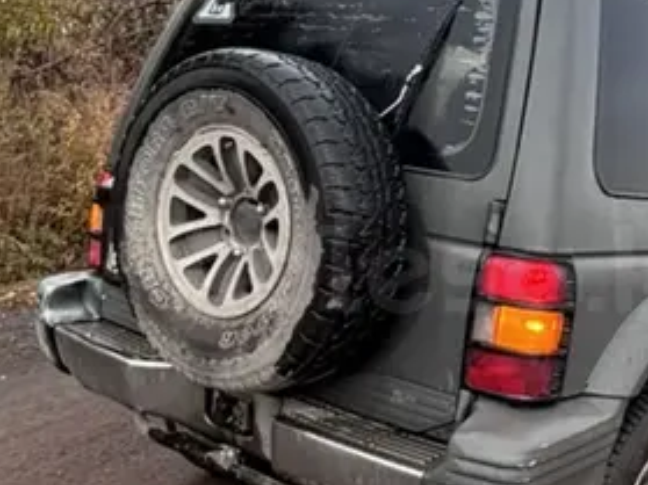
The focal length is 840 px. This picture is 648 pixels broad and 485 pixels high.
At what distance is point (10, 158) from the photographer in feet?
20.7

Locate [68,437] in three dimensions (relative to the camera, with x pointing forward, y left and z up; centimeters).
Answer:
(359, 101, -80)

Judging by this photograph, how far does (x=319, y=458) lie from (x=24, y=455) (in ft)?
6.11

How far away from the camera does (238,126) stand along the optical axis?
201 cm

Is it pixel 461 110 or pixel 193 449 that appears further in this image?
pixel 193 449

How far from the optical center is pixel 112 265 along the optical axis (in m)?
2.67

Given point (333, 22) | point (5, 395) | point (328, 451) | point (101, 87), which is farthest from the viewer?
point (101, 87)

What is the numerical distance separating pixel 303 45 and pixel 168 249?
690 millimetres

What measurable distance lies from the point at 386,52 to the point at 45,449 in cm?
221

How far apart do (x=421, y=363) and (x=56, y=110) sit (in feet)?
18.5

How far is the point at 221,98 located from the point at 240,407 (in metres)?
0.76

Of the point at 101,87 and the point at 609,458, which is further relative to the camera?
the point at 101,87

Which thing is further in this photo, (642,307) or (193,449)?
(193,449)

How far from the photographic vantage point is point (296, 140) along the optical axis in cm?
188

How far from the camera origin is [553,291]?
1.82 m

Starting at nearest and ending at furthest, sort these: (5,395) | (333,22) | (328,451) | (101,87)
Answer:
1. (328,451)
2. (333,22)
3. (5,395)
4. (101,87)

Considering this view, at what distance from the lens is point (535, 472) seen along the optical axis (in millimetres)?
1749

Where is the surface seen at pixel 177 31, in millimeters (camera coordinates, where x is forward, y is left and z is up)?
(2813, 445, 671)

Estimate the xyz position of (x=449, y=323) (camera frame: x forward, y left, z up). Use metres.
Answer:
(1.93, -0.30, -0.19)

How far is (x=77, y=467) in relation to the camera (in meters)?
3.32

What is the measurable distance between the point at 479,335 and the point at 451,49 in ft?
2.36

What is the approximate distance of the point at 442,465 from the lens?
1.81 metres

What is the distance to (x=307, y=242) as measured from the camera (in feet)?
6.14
